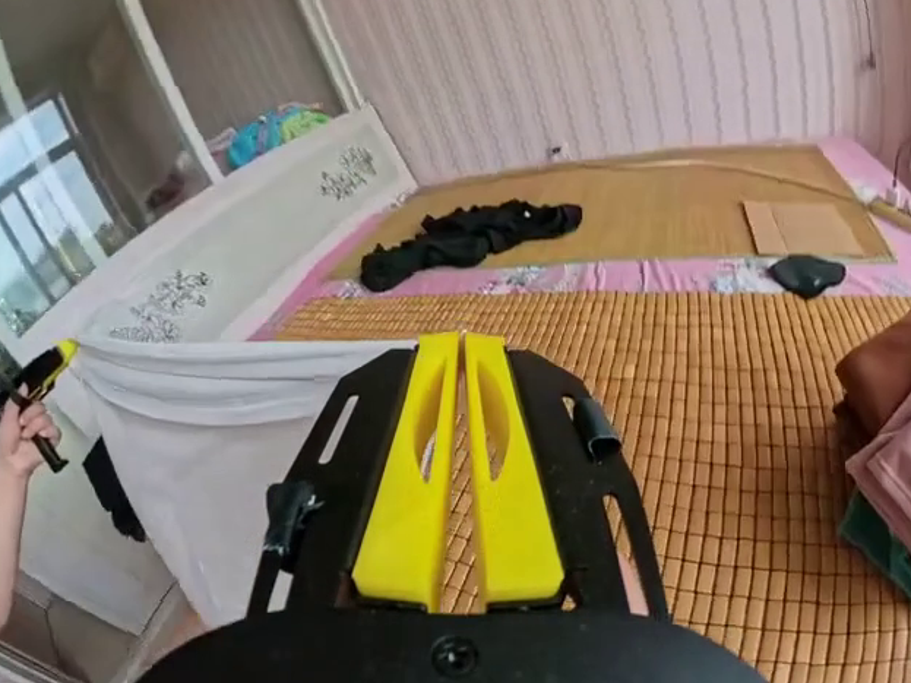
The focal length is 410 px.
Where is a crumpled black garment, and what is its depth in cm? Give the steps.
Pixel: (467, 233)
Edges: (360, 268), (577, 206)
Size in the image = sqrt((577 - 360)**2 + (268 - 206)**2) = 226 px
True size ~ 74.8 cm
Distance = focal length * true size / size in the image = 410 * 74.8 / 226 = 135.7 cm
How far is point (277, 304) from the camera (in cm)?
143.7
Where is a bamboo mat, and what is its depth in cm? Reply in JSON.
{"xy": [704, 438], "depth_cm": 55.6}
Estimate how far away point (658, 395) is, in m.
0.650
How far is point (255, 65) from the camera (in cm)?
180.5
